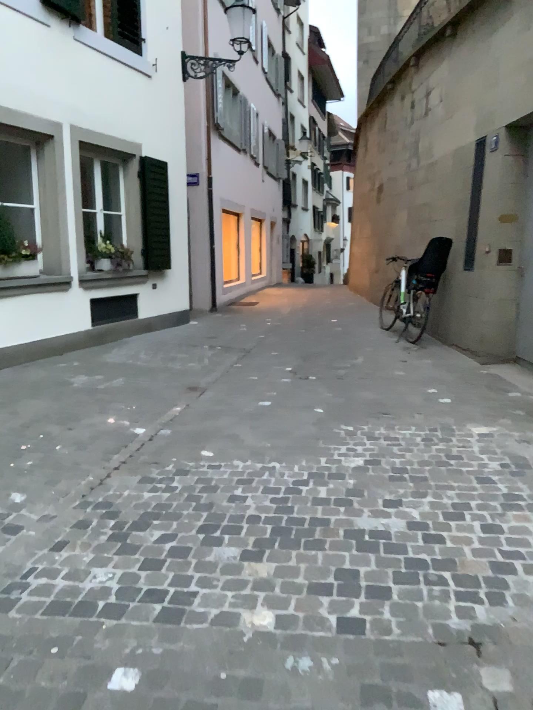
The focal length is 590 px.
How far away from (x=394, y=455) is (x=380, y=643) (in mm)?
1741

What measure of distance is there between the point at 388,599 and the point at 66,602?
3.92 ft

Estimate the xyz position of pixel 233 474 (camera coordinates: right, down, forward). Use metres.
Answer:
(-0.18, 0.73, 3.39)

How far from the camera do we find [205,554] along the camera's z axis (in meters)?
2.53

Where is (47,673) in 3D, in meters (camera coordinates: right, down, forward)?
(-0.68, 1.02, 1.86)

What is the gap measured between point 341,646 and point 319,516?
0.93 meters

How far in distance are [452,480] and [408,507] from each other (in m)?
0.44

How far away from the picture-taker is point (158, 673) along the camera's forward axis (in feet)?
6.01

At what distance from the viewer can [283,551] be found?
8.30 feet

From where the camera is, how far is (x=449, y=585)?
2.23 meters

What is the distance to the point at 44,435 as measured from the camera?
403 cm

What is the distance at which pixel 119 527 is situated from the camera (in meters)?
2.79

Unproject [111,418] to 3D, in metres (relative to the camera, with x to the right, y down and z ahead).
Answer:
(-1.15, 0.53, 4.42)

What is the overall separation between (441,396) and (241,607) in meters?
3.12

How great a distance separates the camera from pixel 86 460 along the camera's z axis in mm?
3637

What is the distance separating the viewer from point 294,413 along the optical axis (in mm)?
4527

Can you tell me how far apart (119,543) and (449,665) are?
1466 millimetres

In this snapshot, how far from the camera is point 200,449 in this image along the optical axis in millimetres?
3809
